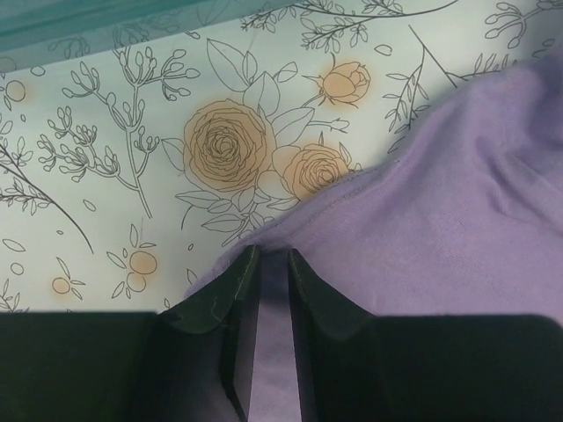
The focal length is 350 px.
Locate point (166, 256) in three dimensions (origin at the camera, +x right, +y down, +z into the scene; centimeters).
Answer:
(-4.9, 1.9, 15.7)

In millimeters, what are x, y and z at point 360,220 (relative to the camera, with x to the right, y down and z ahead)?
(37, 3, 147)

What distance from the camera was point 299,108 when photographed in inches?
5.70

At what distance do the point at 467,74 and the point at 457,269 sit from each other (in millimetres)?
81

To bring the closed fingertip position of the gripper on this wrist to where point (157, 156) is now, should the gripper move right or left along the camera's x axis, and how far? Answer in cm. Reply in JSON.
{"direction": "left", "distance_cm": 5.0}

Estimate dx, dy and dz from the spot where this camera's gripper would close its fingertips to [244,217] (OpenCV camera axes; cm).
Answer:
(-1.2, -1.6, 0.3)

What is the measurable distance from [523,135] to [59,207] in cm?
20.2

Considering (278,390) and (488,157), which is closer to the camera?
(488,157)

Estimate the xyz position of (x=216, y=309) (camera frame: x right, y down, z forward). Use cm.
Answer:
(-1.4, 2.2, 8.1)

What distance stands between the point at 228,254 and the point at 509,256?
12.1 cm

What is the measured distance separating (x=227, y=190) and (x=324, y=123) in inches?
1.98

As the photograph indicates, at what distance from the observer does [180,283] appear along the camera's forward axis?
0.158 m

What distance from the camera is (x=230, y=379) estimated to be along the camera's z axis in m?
0.062

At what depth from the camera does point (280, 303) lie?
16.0 cm

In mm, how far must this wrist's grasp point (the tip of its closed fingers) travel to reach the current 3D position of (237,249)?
15

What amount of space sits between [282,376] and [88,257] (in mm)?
106

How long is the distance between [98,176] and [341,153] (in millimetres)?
108

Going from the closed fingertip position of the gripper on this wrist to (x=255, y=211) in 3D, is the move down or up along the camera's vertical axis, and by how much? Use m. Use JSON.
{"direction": "up", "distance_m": 0.019}

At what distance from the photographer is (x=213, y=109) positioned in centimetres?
14.7

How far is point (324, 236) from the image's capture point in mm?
150

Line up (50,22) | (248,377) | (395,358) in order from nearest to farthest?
(395,358)
(248,377)
(50,22)

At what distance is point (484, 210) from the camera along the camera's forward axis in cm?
14.3

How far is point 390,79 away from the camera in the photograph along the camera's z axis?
0.141m

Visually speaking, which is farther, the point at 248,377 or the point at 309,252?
the point at 309,252

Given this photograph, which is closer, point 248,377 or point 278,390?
point 248,377

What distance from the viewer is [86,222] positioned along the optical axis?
157mm

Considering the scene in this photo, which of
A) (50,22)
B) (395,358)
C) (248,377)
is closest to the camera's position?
(395,358)
